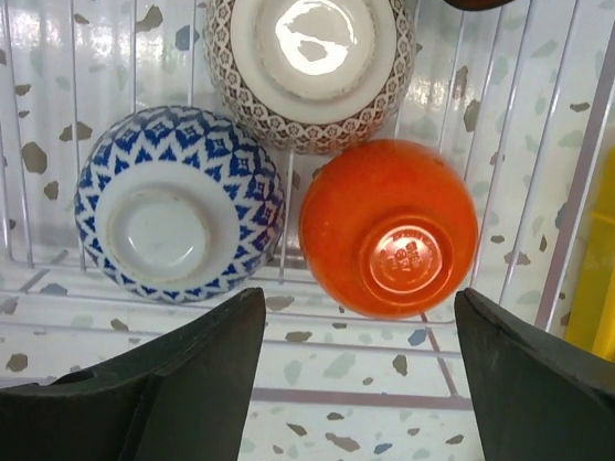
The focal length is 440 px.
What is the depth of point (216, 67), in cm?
20.8
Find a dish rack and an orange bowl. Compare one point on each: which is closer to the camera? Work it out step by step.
Dish rack: pixel (99, 47), depth ≈ 25.0 cm
Orange bowl: pixel (389, 224), depth ≈ 21.6 cm
Depths: 21.6 < 25.0
Closer to the camera: orange bowl
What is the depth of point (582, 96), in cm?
29.1
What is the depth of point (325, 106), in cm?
20.0
